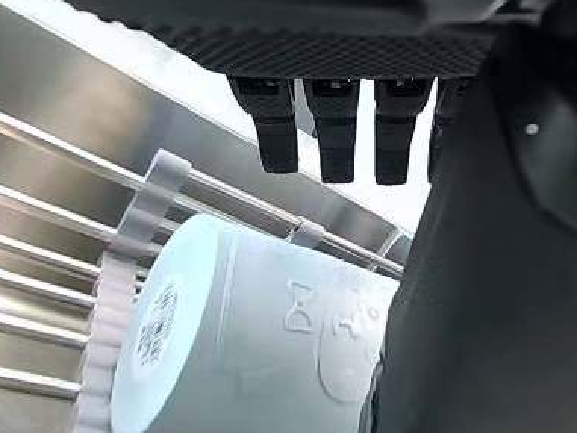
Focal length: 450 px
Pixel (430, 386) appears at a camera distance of 6.4 cm.
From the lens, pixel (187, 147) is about 36.7 cm away.
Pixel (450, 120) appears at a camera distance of 11.7 cm.
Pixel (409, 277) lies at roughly 6.8 cm from the camera.
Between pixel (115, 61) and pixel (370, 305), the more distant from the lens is pixel (115, 61).
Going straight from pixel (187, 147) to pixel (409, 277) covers 32.0 cm.
